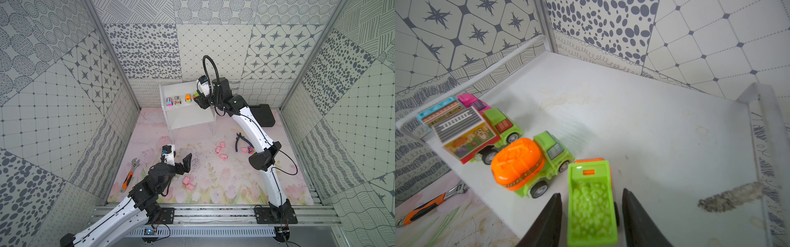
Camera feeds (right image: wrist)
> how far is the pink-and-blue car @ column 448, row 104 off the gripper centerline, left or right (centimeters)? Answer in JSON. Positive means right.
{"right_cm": -13.1}
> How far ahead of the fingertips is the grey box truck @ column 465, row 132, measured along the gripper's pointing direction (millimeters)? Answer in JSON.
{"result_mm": 22}
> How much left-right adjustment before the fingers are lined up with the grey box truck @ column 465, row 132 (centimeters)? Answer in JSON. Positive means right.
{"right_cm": -9.1}
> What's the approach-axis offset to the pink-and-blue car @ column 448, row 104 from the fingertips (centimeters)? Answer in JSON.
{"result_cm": 5.5}
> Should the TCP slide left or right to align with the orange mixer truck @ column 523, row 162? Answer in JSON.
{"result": "left"}
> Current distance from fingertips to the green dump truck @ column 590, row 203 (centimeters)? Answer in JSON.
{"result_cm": 1.7}
